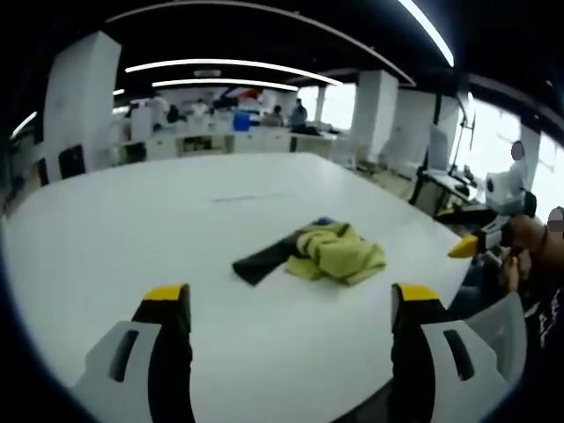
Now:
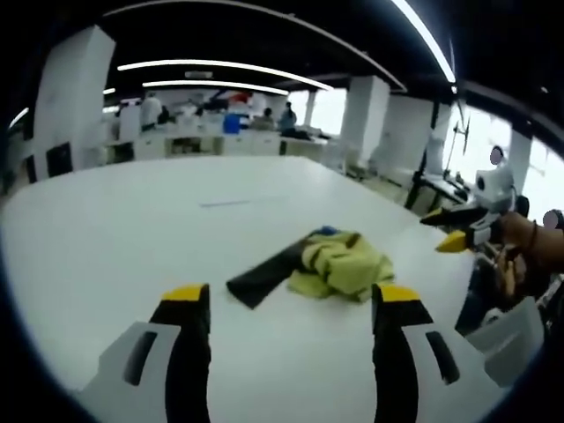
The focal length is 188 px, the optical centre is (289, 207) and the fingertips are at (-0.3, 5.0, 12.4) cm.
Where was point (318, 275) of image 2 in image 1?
[311, 259]
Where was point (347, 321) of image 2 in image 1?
[337, 302]
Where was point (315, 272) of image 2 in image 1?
[308, 257]
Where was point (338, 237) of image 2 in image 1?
[331, 227]
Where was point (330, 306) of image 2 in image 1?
[322, 287]
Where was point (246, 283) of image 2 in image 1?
[250, 264]
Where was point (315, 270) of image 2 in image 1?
[308, 255]
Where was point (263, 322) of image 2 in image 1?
[262, 299]
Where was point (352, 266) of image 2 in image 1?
[339, 252]
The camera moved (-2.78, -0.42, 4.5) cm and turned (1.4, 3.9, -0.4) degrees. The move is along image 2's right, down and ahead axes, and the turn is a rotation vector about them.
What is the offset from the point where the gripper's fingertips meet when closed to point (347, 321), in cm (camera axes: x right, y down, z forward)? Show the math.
In image 1: (337, 302)
Lens distortion: too large to triangulate
Estimated depth: about 22.1 cm
Right of the camera: about 8.3 cm
Down from the camera: about 16.2 cm
From the fingertips = (right, down, depth) - fingertips = (8.3, 16.2, 22.1) - (-0.3, 5.0, 12.4) = (8.6, 11.2, 9.7) cm
Between the fingers? no
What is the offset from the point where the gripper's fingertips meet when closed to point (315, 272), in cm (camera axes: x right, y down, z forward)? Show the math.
In image 1: (308, 257)
Lens distortion: too large to triangulate
Estimated depth: about 30.0 cm
Right of the camera: about 4.5 cm
Down from the camera: about 11.1 cm
From the fingertips = (right, down, depth) - fingertips = (4.5, 11.1, 30.0) - (-0.3, 5.0, 12.4) = (4.8, 6.1, 17.6) cm
Between the fingers? no
